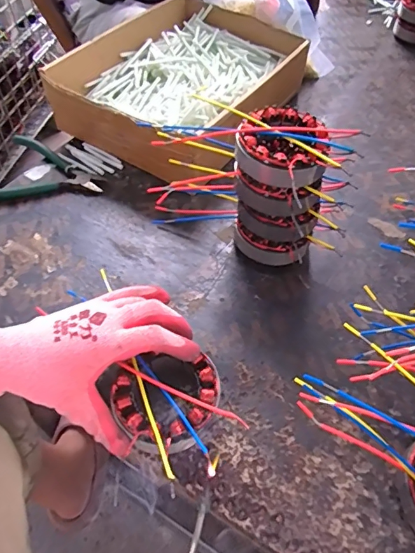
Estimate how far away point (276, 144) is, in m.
0.40
